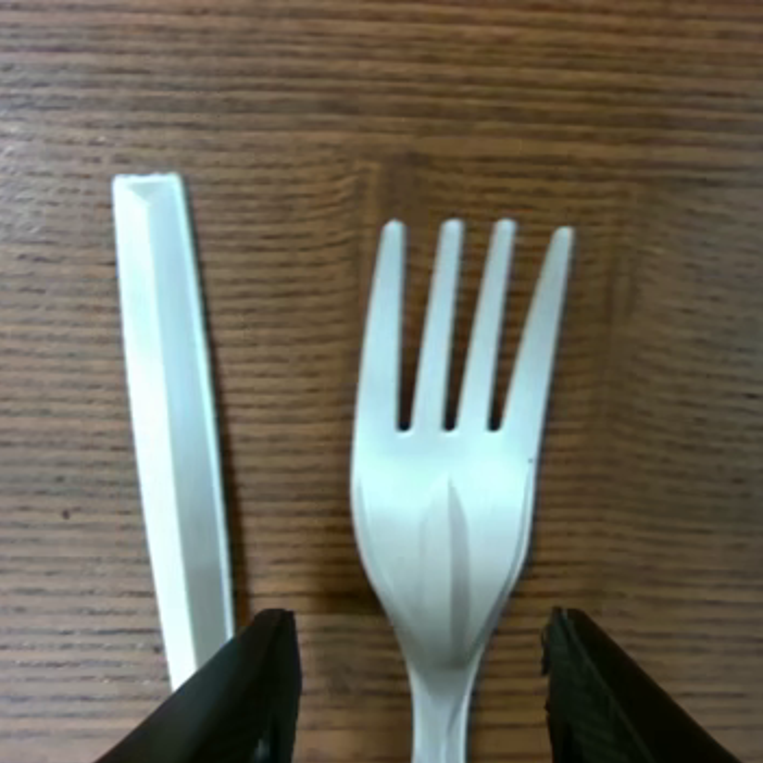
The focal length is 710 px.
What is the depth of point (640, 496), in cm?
10.9
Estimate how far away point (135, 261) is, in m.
0.094
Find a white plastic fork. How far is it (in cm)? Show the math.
Location: (440, 479)
Edge pixels: (350, 484), (531, 511)
Span in pixels = sqrt((531 - 350)^2 + (511 - 484)^2) = 183 px
True span ≈ 2.7 cm
Depth = focal length * true span / span in pixels = 710 * 2.7 / 183 = 10.5 cm
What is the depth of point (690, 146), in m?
0.099
